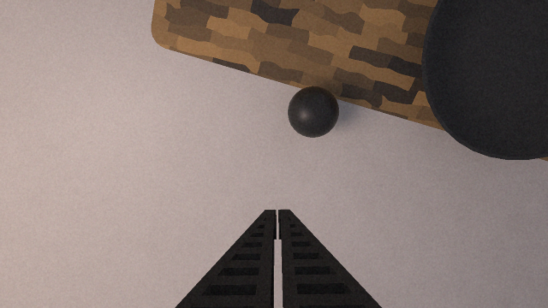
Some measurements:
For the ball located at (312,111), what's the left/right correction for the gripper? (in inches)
1.1 to the right
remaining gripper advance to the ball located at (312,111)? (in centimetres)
10.4
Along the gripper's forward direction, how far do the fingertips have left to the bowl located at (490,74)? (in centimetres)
13.6
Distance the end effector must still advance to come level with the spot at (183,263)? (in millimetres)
156
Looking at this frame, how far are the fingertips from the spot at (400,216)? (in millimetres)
205
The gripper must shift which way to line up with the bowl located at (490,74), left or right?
right
